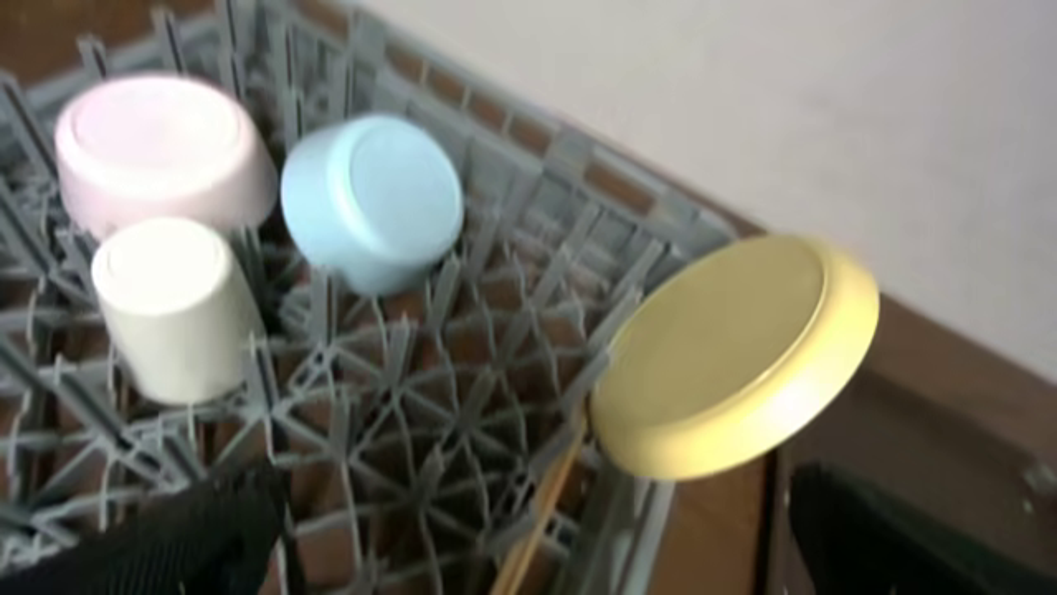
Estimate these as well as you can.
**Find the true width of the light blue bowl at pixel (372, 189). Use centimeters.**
11.1cm

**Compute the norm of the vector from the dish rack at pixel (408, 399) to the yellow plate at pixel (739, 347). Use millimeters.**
205mm

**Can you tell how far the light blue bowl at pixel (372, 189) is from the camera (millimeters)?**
324mm

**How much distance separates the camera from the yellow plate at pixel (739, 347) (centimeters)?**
27.7cm

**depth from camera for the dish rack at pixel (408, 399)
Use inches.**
13.7in

